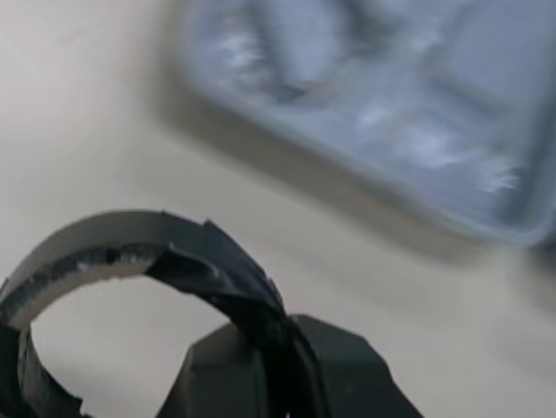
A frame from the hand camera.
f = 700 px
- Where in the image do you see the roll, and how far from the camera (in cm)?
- 116,235, 8.5 centimeters
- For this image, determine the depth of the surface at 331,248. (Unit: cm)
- Estimated at 20.1 centimeters.
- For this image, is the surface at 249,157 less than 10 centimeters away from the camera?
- Nope.
